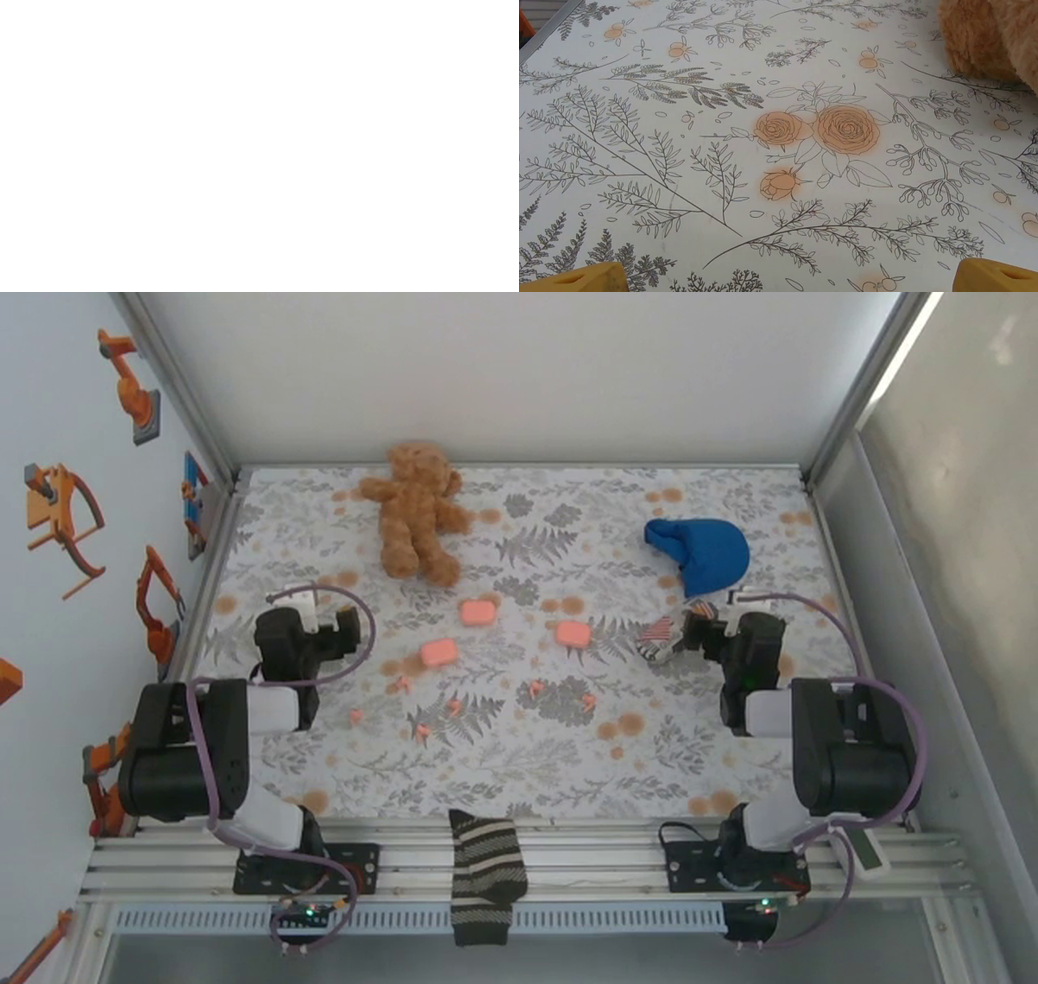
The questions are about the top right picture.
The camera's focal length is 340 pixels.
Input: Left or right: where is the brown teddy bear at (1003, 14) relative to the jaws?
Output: I'd say right.
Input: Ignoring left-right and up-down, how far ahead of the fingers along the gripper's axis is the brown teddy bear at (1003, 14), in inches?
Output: 4.8 in or so.
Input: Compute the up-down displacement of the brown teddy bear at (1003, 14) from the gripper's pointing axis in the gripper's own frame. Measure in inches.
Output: Target offset 2.4 in up.
